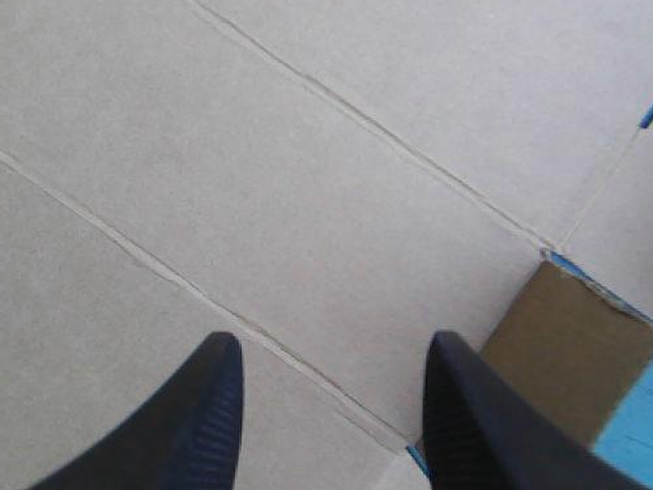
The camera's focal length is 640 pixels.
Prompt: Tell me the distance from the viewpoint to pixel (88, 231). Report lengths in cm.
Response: 28cm

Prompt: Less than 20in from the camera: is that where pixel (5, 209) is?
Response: Yes

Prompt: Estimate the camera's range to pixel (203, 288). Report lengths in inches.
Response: 11in

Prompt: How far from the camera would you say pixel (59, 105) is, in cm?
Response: 27cm

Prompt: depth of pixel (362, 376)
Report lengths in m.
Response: 0.28m

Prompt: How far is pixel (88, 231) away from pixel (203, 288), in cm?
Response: 5cm

